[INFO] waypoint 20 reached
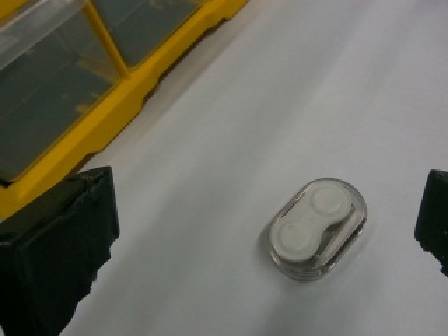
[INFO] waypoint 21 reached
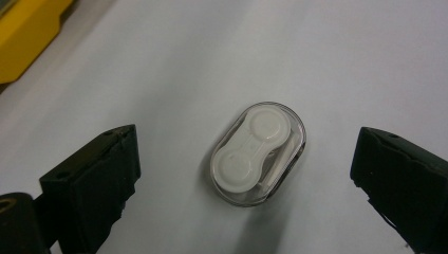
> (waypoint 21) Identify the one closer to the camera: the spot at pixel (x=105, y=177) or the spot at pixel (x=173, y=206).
the spot at pixel (x=105, y=177)
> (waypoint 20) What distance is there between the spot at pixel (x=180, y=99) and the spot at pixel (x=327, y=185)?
14.9 cm
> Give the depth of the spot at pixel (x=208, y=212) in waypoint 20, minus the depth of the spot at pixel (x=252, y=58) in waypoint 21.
3.6 cm
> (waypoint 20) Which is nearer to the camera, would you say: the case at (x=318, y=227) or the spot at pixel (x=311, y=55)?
the case at (x=318, y=227)
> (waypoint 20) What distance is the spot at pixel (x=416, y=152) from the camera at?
20.3 cm
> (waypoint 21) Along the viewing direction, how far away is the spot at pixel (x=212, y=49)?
17.2 cm
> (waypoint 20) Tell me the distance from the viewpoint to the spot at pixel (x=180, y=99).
26.7 cm
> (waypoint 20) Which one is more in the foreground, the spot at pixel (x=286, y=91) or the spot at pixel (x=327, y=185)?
the spot at pixel (x=327, y=185)
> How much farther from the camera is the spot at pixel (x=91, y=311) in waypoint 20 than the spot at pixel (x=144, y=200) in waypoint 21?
4.8 cm
